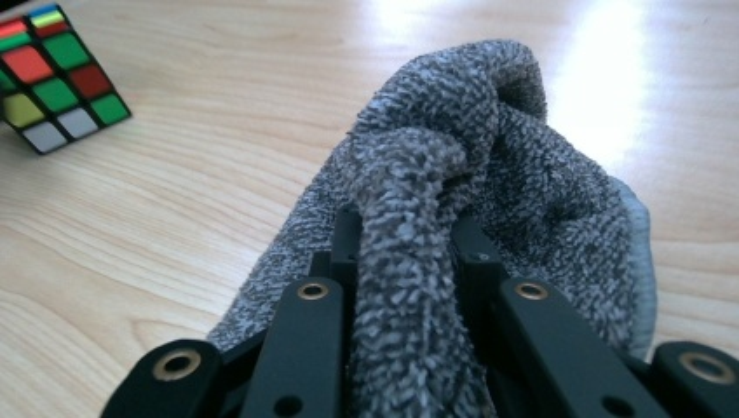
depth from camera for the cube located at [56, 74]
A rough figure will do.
21 centimetres
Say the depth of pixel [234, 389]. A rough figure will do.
6 centimetres
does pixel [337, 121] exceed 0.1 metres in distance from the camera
Yes
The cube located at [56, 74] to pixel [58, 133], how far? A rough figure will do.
3 centimetres
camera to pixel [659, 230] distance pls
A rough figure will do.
14 centimetres
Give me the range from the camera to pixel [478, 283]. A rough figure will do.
8 centimetres
